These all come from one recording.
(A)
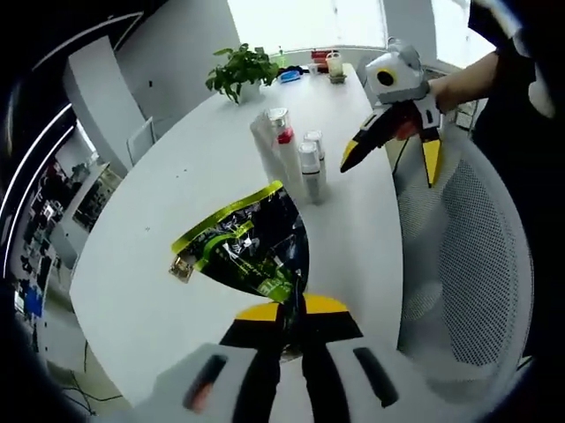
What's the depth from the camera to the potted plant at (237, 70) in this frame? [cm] 70 centimeters.
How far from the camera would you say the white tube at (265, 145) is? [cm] 23 centimeters.
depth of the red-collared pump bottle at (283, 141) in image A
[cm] 28 centimeters.
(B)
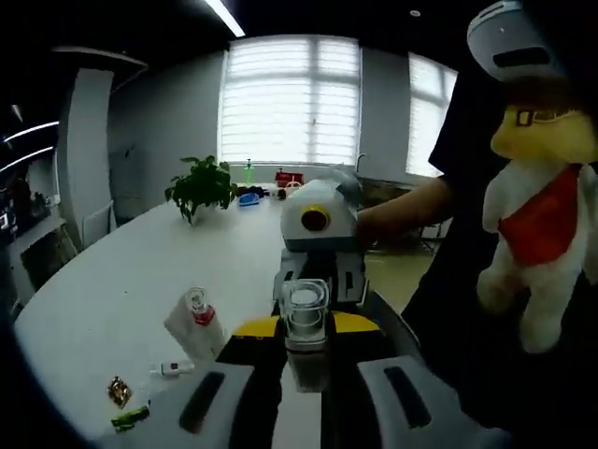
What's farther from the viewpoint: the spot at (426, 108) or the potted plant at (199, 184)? The spot at (426, 108).
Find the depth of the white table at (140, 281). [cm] 47 centimeters.
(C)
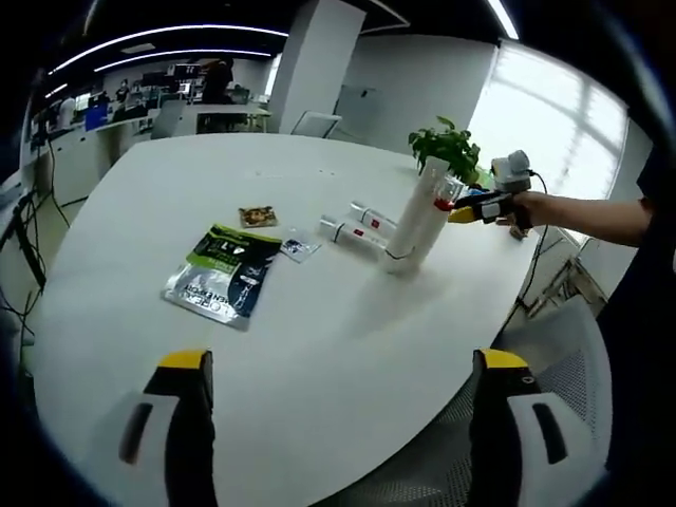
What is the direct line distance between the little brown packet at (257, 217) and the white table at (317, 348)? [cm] 26 centimeters.
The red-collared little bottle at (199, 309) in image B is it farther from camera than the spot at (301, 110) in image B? No.
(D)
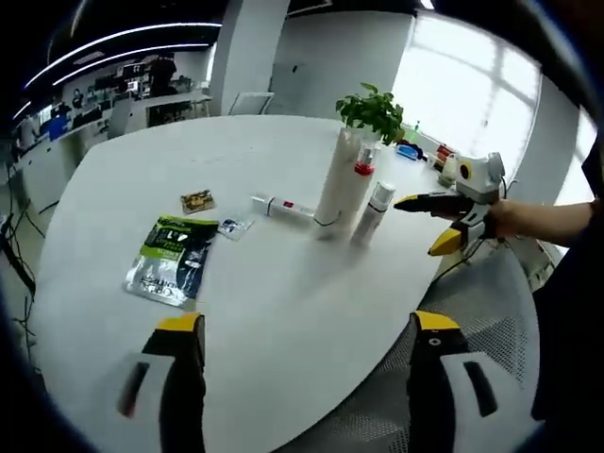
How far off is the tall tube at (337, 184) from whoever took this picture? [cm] 27 centimeters.
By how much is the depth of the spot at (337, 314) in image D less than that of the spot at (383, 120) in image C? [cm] 253 centimeters.
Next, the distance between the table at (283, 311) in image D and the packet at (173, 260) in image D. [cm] 17 centimeters.
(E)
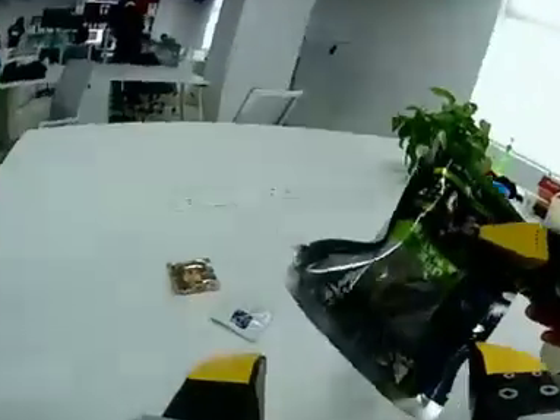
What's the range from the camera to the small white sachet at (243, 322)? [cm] 35 centimeters.
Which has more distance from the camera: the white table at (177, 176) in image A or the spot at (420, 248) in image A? The white table at (177, 176) in image A.
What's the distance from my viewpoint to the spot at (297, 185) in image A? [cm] 35 centimeters.
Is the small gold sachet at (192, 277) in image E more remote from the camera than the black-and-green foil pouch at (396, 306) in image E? Yes.
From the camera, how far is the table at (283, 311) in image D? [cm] 23 centimeters.
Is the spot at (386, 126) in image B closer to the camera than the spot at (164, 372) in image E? No.
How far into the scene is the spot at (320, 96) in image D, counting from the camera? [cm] 261 centimeters.
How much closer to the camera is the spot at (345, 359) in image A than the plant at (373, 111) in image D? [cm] 77 centimeters.
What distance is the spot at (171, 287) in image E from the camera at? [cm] 38 centimeters.
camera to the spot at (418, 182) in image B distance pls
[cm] 231 centimeters.
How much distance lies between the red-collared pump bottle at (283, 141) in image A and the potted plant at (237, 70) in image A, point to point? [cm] 74 centimeters.
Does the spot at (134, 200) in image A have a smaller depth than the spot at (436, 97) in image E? Yes.
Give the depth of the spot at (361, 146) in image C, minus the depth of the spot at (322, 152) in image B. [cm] -102 centimeters.
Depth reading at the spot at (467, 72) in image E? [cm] 208 centimeters.
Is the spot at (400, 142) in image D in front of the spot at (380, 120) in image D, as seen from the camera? No.
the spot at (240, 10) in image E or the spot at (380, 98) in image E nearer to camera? The spot at (240, 10) in image E.
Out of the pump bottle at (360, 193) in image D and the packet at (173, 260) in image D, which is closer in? The packet.
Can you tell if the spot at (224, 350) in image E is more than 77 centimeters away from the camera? No.
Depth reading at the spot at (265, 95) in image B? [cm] 203 centimeters.
